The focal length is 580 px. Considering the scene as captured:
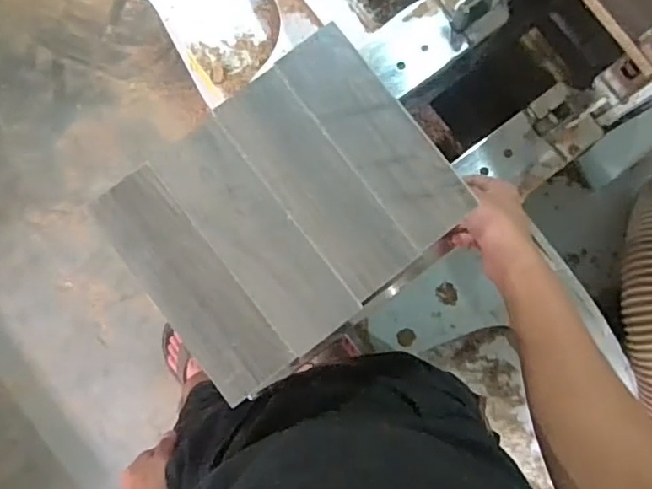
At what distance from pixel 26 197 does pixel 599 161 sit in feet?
4.146

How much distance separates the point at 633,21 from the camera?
615 millimetres

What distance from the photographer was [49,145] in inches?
56.10

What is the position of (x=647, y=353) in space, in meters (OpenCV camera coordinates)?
(0.386, 0.131, 0.699)

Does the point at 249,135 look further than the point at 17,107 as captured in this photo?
No

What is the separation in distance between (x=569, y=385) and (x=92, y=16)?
1.423 metres

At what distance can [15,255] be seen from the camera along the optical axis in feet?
4.591

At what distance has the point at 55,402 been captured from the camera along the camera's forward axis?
4.603 feet

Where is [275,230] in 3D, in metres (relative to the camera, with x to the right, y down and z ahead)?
(-0.041, -0.011, 0.476)

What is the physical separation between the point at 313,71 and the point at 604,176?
49.0cm

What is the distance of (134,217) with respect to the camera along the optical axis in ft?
1.540

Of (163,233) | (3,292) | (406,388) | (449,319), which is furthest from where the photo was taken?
(3,292)

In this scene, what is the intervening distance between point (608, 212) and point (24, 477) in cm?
138.9

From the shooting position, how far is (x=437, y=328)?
81.9 centimetres

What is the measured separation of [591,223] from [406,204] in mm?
478

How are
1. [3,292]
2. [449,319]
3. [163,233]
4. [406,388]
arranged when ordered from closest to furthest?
[163,233]
[406,388]
[449,319]
[3,292]

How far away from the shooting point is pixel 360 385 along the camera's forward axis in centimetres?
57.6

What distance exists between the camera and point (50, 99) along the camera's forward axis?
142.6 cm

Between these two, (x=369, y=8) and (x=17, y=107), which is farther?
(x=17, y=107)

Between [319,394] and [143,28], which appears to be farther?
[143,28]

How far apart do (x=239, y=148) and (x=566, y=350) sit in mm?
307

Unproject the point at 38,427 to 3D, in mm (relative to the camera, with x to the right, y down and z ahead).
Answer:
(-691, 440, 1397)

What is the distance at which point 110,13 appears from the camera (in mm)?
1448
